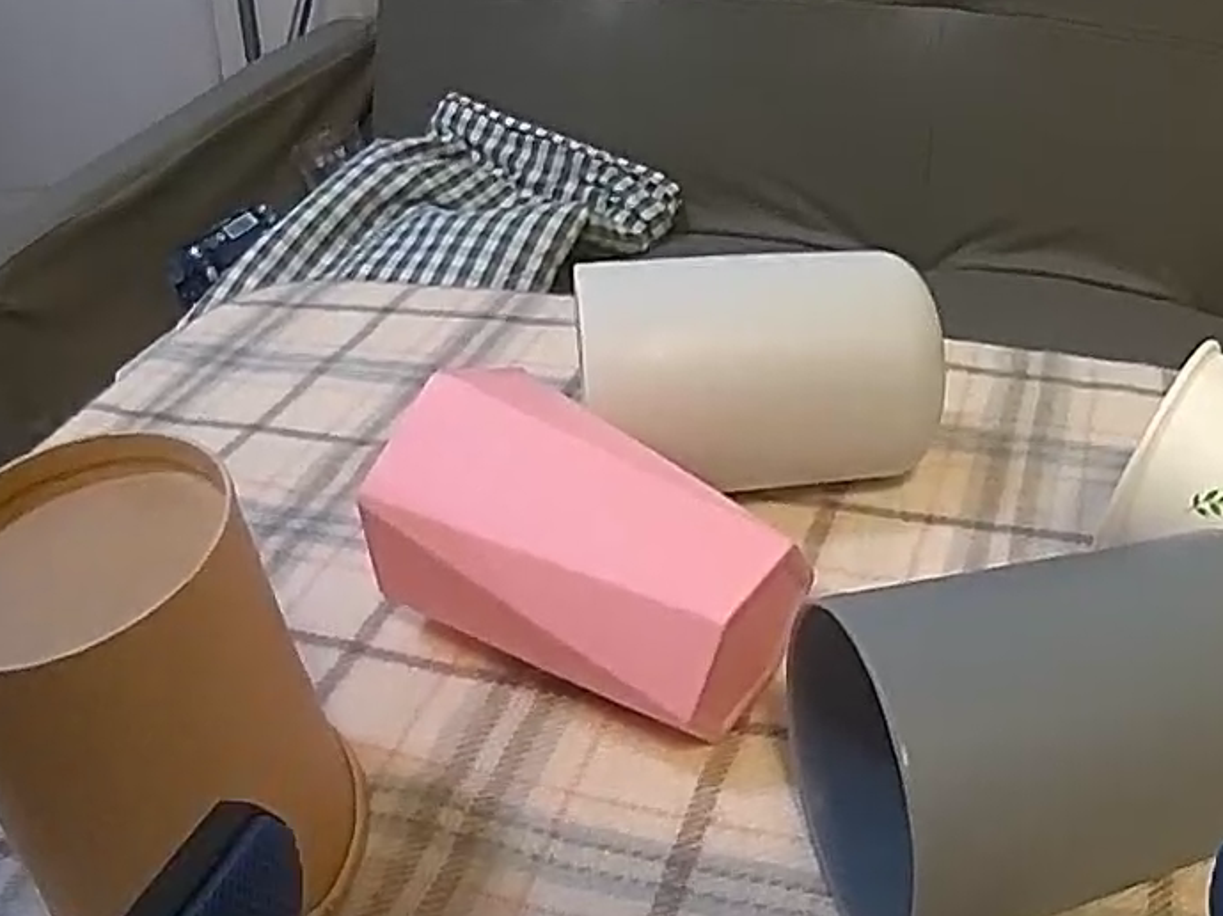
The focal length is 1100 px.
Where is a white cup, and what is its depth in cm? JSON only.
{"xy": [764, 366], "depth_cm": 29.6}
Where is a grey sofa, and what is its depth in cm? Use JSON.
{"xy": [977, 55], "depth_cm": 87.7}
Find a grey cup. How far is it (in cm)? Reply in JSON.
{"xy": [1065, 730], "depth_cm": 17.8}
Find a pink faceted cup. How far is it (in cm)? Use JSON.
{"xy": [586, 570], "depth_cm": 23.3}
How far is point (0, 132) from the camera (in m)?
1.40
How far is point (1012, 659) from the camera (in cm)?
18.3
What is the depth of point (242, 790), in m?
0.18
